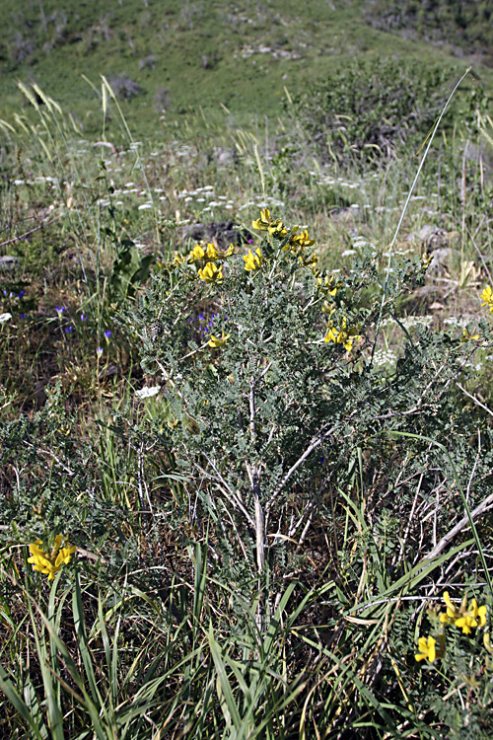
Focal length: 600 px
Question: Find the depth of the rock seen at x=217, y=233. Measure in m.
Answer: 3.2

